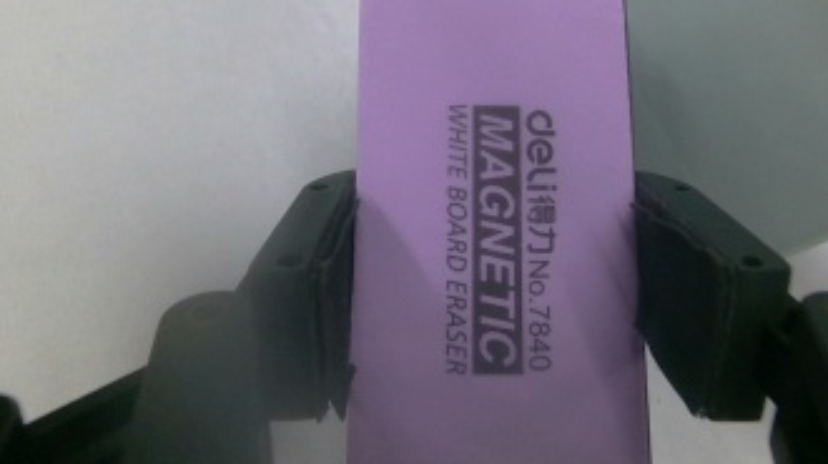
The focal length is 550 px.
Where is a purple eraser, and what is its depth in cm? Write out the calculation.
Location: (500, 397)
Edge pixels: (360, 211), (631, 211)
Size in the image = 631 − 360 = 271 px
Actual size ≈ 4.2 cm
Distance = focal length × actual size / size in the image = 550 × 4.2 / 271 = 8.5 cm
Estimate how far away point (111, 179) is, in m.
0.16
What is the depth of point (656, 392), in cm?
15.0
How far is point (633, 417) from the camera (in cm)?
8.0
